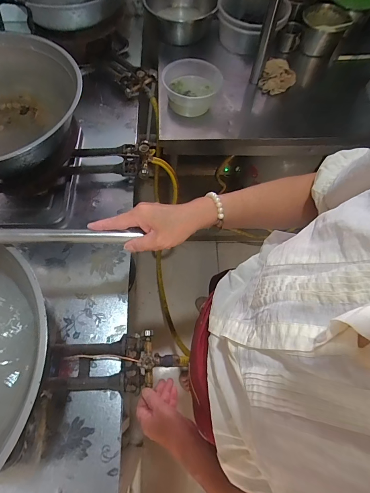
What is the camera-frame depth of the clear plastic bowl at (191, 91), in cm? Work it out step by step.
Opposite edges: (161, 81), (222, 81)
True size across the line of sight ≈ 18.0 cm
Size in the image = 222 - 161 = 61 px
Focal length ≈ 290 px
Distance from the camera = focal length * true size / size in the image = 290 * 18.0 / 61 = 85.6 cm
